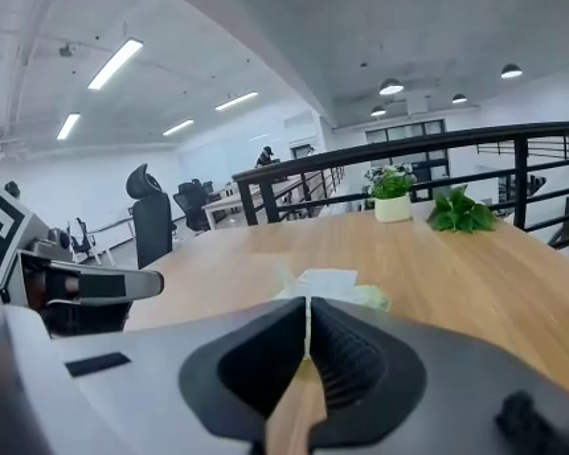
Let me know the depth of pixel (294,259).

53.3 cm

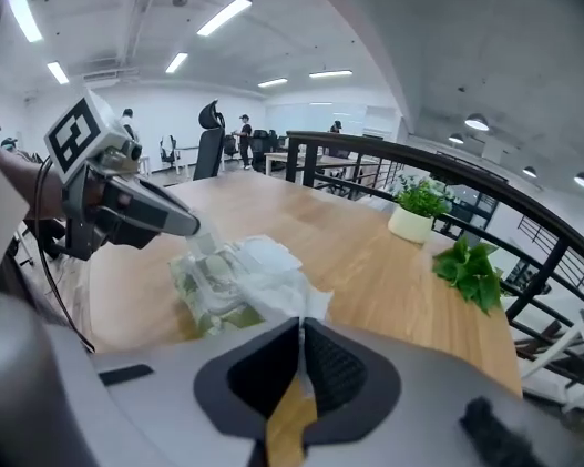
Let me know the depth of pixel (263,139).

332.2 cm

